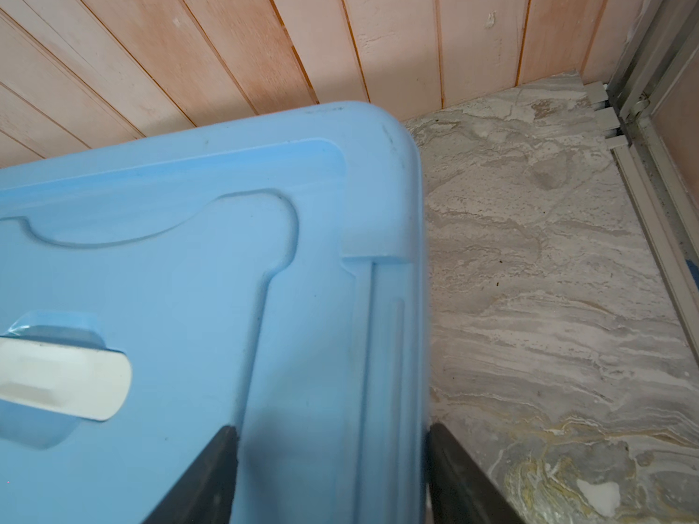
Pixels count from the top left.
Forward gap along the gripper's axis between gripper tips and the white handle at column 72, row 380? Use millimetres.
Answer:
41
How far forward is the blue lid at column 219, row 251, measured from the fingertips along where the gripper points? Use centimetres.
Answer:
6
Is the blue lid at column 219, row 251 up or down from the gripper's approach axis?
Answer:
up
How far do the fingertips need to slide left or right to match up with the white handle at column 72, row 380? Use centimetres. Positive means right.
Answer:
-11
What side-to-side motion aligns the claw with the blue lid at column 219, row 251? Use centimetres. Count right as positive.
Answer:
-5
